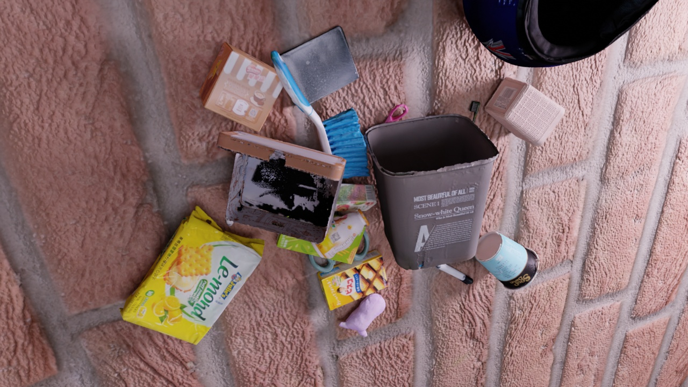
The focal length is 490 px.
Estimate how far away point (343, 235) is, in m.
0.873
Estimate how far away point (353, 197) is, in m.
0.901
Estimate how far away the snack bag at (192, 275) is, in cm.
88.3
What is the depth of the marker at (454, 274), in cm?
115.4
